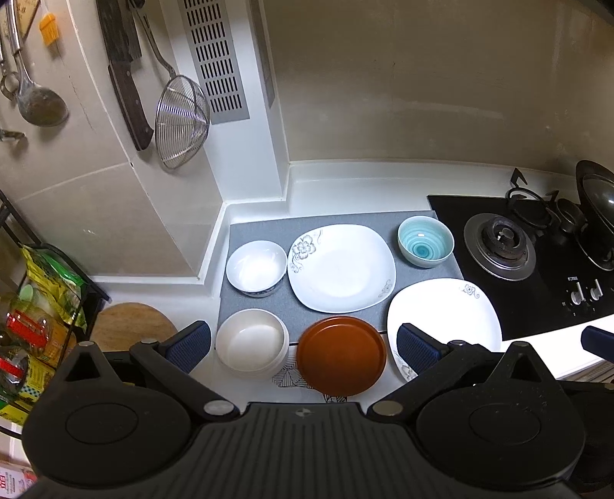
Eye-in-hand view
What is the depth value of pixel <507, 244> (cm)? 53.9 cm
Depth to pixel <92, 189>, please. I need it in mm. 357 mm
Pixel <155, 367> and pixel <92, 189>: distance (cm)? 42.8 cm
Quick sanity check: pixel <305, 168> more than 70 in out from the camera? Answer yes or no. No
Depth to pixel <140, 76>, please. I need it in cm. 29.5 cm
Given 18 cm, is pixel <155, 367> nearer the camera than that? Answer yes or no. Yes
